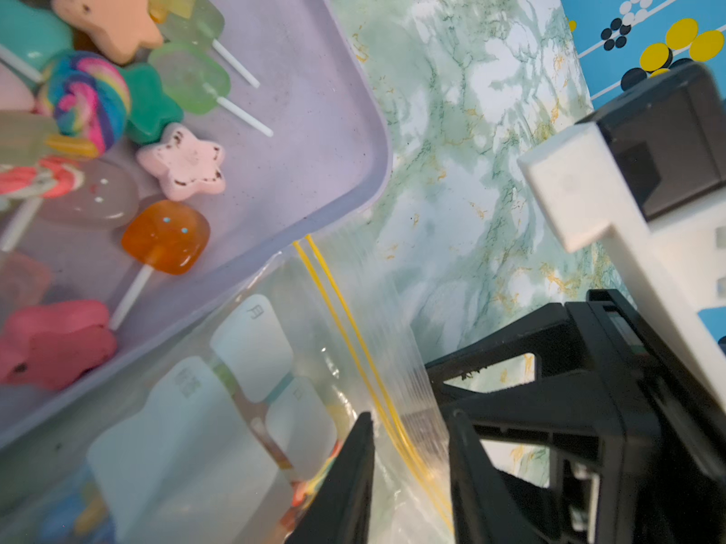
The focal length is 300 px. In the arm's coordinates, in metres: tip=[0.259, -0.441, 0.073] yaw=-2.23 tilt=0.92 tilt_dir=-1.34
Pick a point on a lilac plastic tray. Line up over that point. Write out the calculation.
Lilac plastic tray: pixel (302, 176)
Going straight down, the gripper lands at: (328, 396)
Error right in the image ≈ -0.020 m
Error up in the image ≈ 0.092 m
Image right, in the arm's axes = (cos(yaw), sin(yaw)) = (cos(-2.23), sin(-2.23)) = (-0.612, -0.790)
Image up, in the arm's axes = (-sin(yaw), cos(yaw)) = (0.790, -0.612)
Move = error right × image right + error up × image up = -0.020 × (-0.612, -0.790) + 0.092 × (0.790, -0.612) = (0.085, -0.041) m
New position = tip + move = (0.259, -0.441) + (0.085, -0.041) = (0.344, -0.482) m
Distance to move = √(0.085² + (-0.041)²) = 0.094 m
Already lined up (within 0.02 m)? 0.094 ≥ 0.02, so no
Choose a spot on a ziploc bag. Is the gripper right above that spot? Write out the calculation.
Ziploc bag: pixel (208, 467)
Going straight down, the gripper lands at: (328, 396)
Error right in the image ≈ -0.050 m
Error up in the image ≈ -0.002 m
Image right, in the arm's axes = (cos(yaw), sin(yaw)) = (cos(-2.23), sin(-2.23)) = (-0.612, -0.790)
Image up, in the arm's axes = (-sin(yaw), cos(yaw)) = (0.790, -0.612)
Move = error right × image right + error up × image up = -0.050 × (-0.612, -0.790) + (-0.002) × (0.790, -0.612) = (0.029, 0.041) m
New position = tip + move = (0.259, -0.441) + (0.029, 0.041) = (0.288, -0.400) m
Distance to move = √(0.029² + 0.041²) = 0.050 m
Lined up (within 0.02 m)? 0.050 ≥ 0.02, so no
